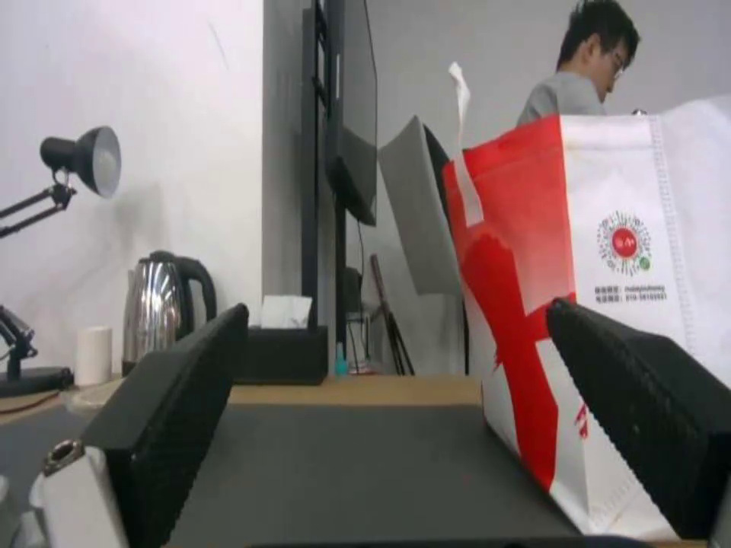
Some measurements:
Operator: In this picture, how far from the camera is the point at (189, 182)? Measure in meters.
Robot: Approx. 1.00m.
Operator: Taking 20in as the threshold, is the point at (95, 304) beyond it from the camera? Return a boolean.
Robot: True
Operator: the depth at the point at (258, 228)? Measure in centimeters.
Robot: Approx. 98cm.
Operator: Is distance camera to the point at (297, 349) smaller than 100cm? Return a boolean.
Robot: True
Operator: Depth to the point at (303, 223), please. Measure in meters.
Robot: Approx. 1.09m.
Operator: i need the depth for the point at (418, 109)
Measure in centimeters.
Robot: Approx. 336cm.
